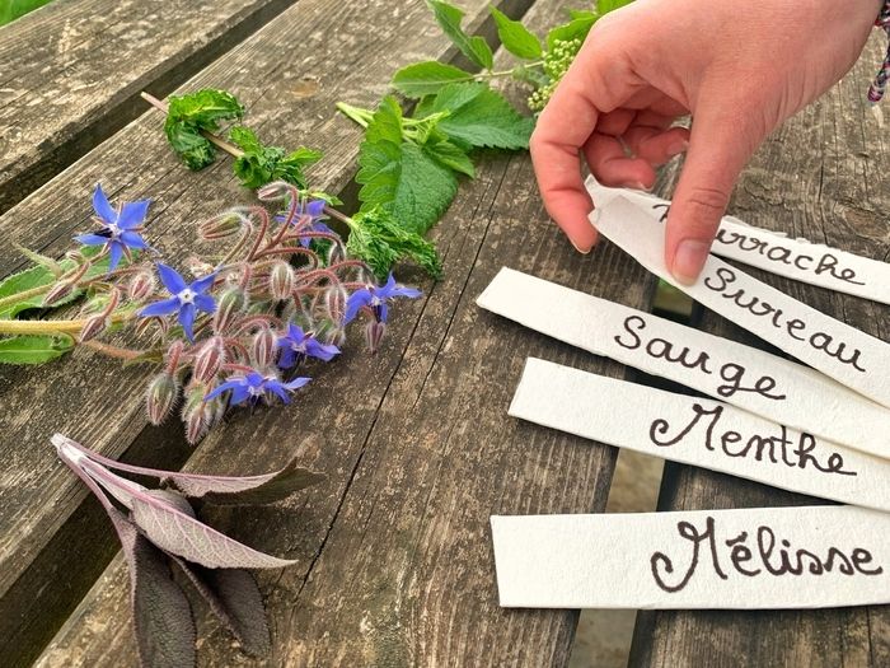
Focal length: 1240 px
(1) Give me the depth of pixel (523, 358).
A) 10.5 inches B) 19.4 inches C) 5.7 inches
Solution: B)
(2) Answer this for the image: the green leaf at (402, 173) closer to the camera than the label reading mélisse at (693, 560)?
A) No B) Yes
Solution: A)
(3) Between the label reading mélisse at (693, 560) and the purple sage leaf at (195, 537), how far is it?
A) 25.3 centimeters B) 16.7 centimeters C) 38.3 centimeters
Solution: B)
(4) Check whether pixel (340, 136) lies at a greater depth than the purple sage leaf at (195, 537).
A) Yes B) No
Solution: A)
